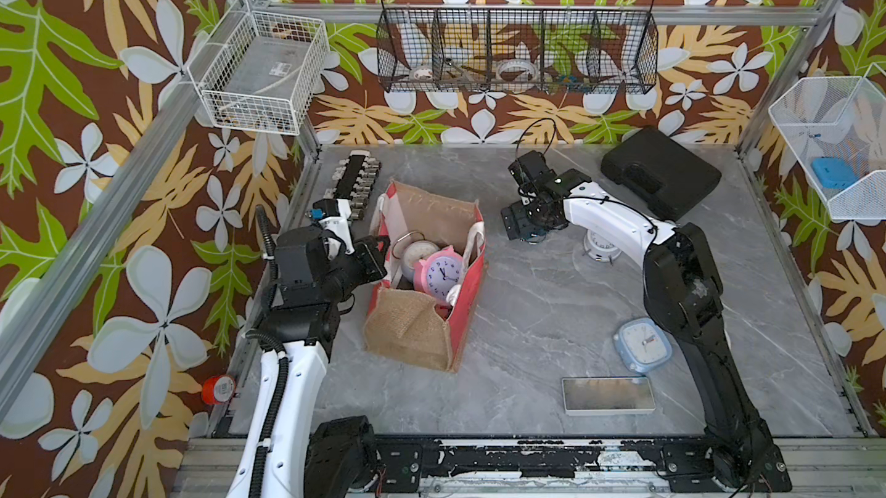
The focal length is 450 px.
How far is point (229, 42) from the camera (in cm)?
83.8
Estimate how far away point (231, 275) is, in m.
0.906
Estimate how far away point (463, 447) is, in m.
0.784
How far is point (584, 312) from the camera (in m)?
0.935
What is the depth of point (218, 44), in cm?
82.8
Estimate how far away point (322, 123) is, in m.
1.211
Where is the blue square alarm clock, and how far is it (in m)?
(640, 342), 0.858 m
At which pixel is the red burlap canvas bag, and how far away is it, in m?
(402, 322), 0.760 m
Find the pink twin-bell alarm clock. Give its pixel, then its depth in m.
(433, 275), 0.850 m
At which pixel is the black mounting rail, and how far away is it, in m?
(434, 465), 0.762 m
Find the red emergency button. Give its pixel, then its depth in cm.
(212, 391), 82.0 cm
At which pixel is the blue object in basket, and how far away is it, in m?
(833, 172), 0.818 m
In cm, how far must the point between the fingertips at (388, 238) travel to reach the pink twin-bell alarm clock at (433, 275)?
11.7
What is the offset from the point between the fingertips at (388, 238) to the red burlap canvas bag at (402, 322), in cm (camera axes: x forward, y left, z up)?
-3.4, -3.3, -13.8
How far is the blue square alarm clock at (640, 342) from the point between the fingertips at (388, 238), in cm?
51.1
